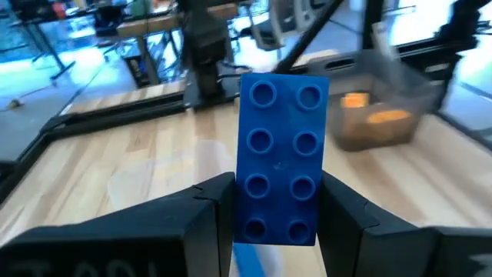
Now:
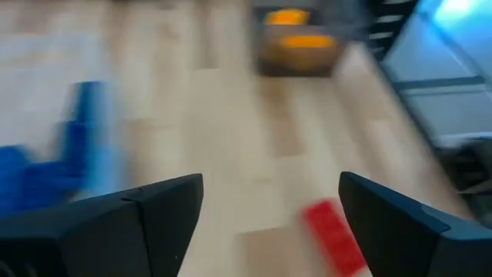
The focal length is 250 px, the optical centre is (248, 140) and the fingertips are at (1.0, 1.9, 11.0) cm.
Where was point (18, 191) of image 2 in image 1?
out of view
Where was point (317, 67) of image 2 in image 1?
[398, 135]
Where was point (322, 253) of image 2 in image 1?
out of view
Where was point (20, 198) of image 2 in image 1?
out of view
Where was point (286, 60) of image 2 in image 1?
[369, 135]
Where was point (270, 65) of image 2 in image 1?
[357, 142]
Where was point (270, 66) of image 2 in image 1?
[357, 143]
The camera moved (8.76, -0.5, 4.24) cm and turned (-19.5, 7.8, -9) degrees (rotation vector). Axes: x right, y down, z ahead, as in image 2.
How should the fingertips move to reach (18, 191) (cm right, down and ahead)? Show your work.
Same point in image 1: out of view, so can't triangulate
Estimated depth ≈ 21.1 cm
Right of the camera ≈ -19.7 cm
Down from the camera ≈ 4.3 cm
From the fingertips = (right, down, depth) − fingertips = (-19.7, 4.3, 21.1) − (1.0, 1.9, 11.0) = (-20.7, 2.4, 10.1) cm
Would the fingertips close on that exact spot? no
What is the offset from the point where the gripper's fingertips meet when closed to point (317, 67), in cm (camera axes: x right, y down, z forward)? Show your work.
Same point in image 1: (398, 135)
Lens distortion: small
With the camera's turn undone = (398, 135) rotated by (19.5, -7.8, 9) degrees = (366, 71)
Disparity in x = 366 − 317 = 49 px
Pixels from centre = 366 − 248 = 118 px
Depth = (focal length × move right − pixels from centre × move ahead) / disparity = (250 × 8.76 − 118 × 4.24) / 49 = (2190 − 500.32) / 49 = 1689.68 / 49 = 34.5 cm
Right of the camera = (x − centre x) × depth / focal length = (317 − 248) × 34.5 / 250 = 9.5 cm
Down from the camera = (y − centre y) × depth / focal length = (67 − 140) × 34.5 / 250 = -10.1 cm
From the fingertips = (right, down, depth) − fingertips = (9.5, -10.1, 34.5) − (1.0, 1.9, 11.0) = (8.5, -12.0, 23.5) cm
Would the fingertips close on that exact spot? no
